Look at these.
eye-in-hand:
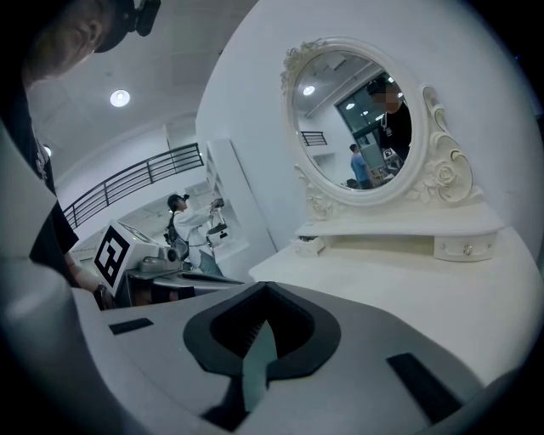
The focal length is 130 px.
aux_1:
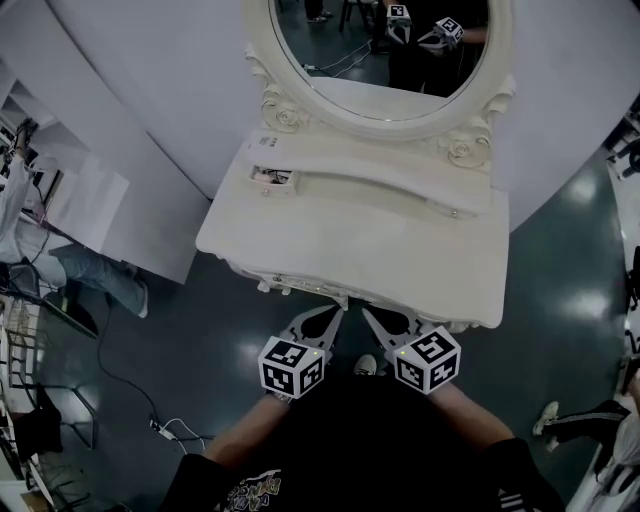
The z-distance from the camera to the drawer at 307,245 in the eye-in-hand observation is 0.515 meters.
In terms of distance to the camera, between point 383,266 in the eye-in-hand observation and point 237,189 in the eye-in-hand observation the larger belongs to point 237,189 in the eye-in-hand observation.
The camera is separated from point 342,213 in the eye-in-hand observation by 0.523 meters.
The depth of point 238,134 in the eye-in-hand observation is 1.053 meters.
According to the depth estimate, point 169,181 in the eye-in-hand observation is 2.783 meters from the camera.
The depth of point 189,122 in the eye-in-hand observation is 3.175 meters.
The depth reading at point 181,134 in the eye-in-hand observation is 3.127 meters.
